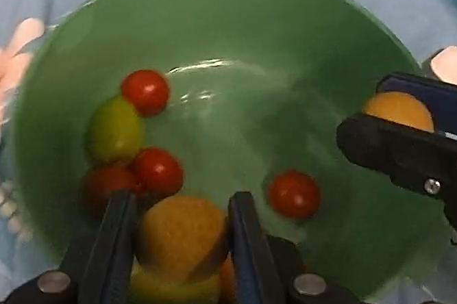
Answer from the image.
[request] Tell me if the green fruit seen at (116, 131) would slide into a 8 centimetres opening without touching the sides. Return a boolean.
[reply] true
[request] Farther one, the green fruit seen at (116, 131) or the small round brownish-yellow fruit seen at (397, 106)?
[reply] the green fruit
[request] From the camera, how far is the green bowl seen at (264, 57)? A rough figure will do. Spell it out.
[reply] twenty-seven centimetres
